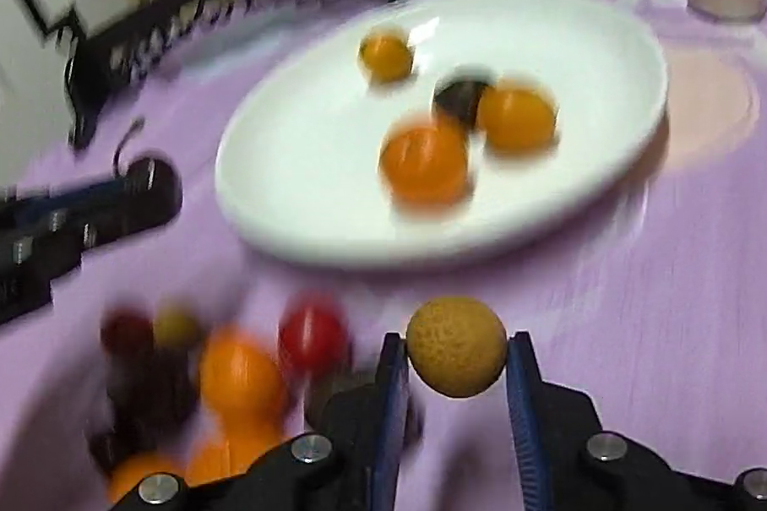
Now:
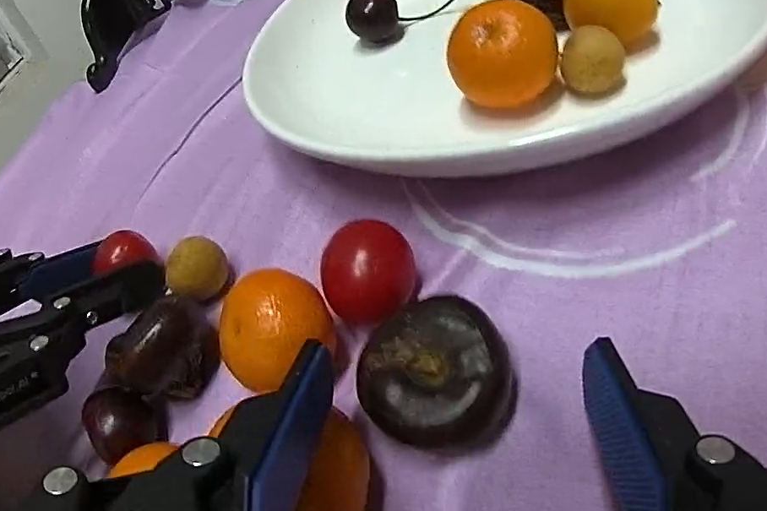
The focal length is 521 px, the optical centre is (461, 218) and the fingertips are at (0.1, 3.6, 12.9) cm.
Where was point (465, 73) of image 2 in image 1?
[392, 182]
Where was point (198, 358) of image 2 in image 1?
[181, 395]
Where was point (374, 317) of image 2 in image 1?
[316, 375]
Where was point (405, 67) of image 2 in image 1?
[350, 162]
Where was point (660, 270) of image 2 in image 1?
[538, 337]
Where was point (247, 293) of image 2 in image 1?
[222, 344]
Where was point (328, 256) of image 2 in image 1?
[281, 324]
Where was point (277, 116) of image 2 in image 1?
[243, 203]
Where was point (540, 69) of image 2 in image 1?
[452, 178]
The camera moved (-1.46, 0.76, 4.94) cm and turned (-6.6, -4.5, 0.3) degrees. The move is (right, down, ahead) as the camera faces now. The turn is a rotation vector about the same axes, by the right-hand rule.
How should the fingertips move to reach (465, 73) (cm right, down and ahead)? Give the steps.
In image 1: (392, 182)
Lens distortion: small
Without the rotation = (392, 182) rotated by (6.6, 4.5, -0.3) degrees = (432, 122)
Disparity in y = 122 - 73 = 49 px
Pixels from centre = 122 - 218 = -96 px
Depth = (focal length * move down - pixels from centre * move ahead) / disparity = (521 * 0.76 - (-96) * 4.94) / 49 = (395.96 - (-474.24)) / 49 = 870.2 / 49 = 17.8 cm
Right of the camera ~ 0.1 cm
Down from the camera ~ -5.1 cm
From the fingertips = (right, down, depth) - fingertips = (0.1, -5.1, 17.8) - (0.1, 3.6, 12.9) = (0.0, -8.7, 4.9) cm
Would closing now pinch that exact spot? no
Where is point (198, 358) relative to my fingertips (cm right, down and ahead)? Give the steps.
In image 1: (181, 395)
Lens distortion: too large to triangulate
Estimated depth ~ 15.2 cm
Right of the camera ~ -8.7 cm
Down from the camera ~ 4.6 cm
From the fingertips = (right, down, depth) - fingertips = (-8.7, 4.6, 15.2) - (0.1, 3.6, 12.9) = (-8.8, 1.0, 2.3) cm
Would closing now pinch that exact spot? no
